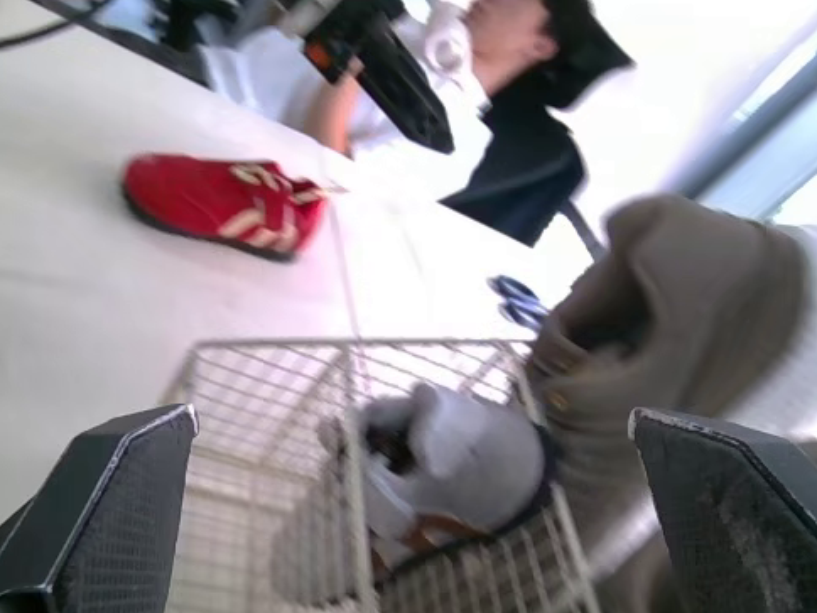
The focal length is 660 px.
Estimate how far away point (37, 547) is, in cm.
6.2
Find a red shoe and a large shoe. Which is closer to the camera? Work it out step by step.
Red shoe: pixel (242, 205), depth ≈ 51.3 cm
Large shoe: pixel (714, 314), depth ≈ 24.0 cm
Compare the depths: 24.0 < 51.3
Closer: large shoe
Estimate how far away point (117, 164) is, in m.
0.527
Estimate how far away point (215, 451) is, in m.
0.409
